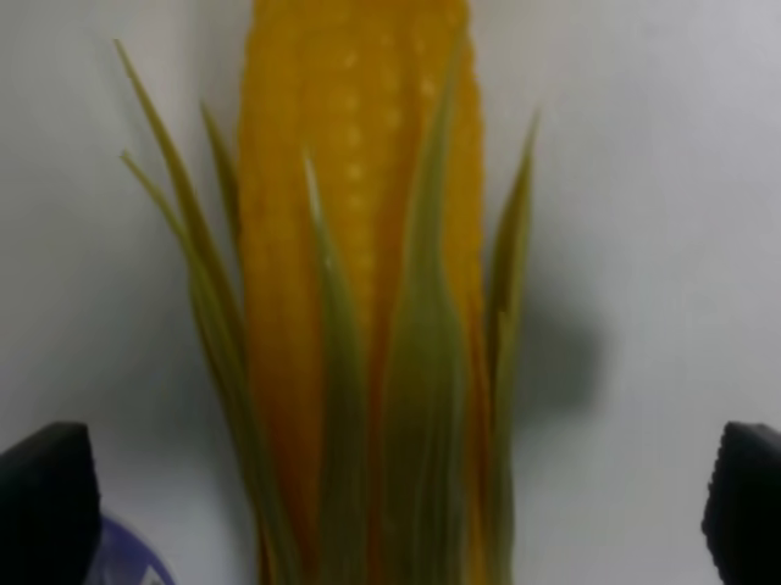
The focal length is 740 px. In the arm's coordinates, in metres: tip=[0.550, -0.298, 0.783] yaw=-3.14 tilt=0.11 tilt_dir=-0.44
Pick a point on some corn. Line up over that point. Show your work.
Corn: at (345, 73)
Where the gripper would land: (408, 478)
Gap right in the picture ≈ -0.009 m
Gap up in the picture ≈ 0.063 m
Picture right, in the arm's axes = (cos(yaw), sin(yaw)) = (cos(-3.14), sin(-3.14)) = (-1.000, -0.002)
Picture up, in the arm's axes = (-sin(yaw), cos(yaw)) = (0.002, -1.000)
Move = gap right × picture right + gap up × picture up = -0.009 × (-1.000, -0.002) + 0.063 × (0.002, -1.000) = (0.009, -0.063) m
Target = tip + move = (0.550, -0.298) + (0.009, -0.063) = (0.559, -0.361) m
Length of the move = √(0.009² + (-0.063)²) = 0.064 m
Lined up before the move (within 0.02 m)? 0.064 ≥ 0.02, so no
